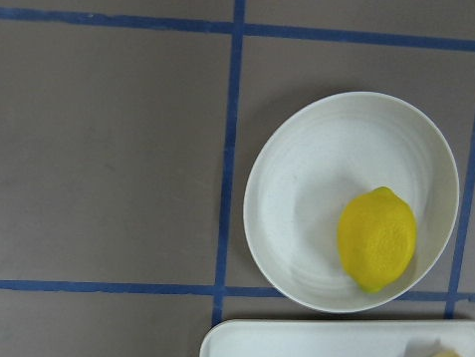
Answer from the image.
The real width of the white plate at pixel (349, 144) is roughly 19.7 cm.
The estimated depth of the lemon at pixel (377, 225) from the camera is 38.7 cm.
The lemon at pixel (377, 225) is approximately 7.0 cm in width.
